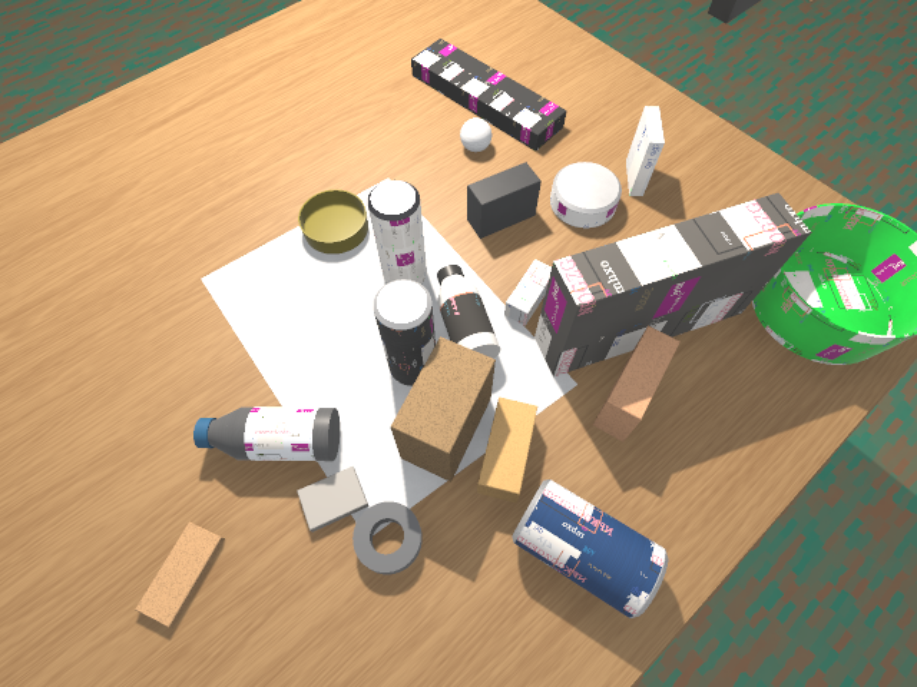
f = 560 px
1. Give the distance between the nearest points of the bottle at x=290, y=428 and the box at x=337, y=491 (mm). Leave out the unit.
12
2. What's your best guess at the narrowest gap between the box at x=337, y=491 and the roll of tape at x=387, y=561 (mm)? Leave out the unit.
6
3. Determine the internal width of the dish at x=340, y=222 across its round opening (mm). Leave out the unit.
80
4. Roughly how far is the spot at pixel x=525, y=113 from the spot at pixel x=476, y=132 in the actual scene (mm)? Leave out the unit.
81
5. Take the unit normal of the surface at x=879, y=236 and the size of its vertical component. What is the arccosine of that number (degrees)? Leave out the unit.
84
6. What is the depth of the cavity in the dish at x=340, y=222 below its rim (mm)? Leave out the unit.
19
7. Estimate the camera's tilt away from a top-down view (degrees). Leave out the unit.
28
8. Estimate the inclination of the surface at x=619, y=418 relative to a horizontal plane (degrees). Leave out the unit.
90
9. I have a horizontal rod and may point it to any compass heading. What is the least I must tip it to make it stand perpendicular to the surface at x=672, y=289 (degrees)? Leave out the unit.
0
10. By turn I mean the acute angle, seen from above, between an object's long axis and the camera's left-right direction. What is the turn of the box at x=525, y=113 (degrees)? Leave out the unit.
42
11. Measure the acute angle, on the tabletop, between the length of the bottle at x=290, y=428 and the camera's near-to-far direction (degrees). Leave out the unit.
89
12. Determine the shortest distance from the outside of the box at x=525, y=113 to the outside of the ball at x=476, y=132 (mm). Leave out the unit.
27
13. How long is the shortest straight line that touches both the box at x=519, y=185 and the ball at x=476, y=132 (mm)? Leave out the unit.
86
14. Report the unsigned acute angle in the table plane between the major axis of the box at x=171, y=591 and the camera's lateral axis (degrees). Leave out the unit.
67
